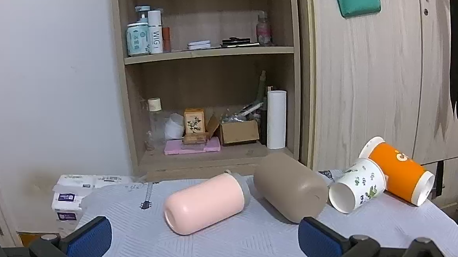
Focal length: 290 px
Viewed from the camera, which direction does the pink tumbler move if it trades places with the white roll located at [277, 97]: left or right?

right

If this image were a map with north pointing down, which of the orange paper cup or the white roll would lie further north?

the orange paper cup

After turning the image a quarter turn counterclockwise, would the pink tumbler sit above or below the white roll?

below

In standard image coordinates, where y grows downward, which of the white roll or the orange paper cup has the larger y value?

the orange paper cup

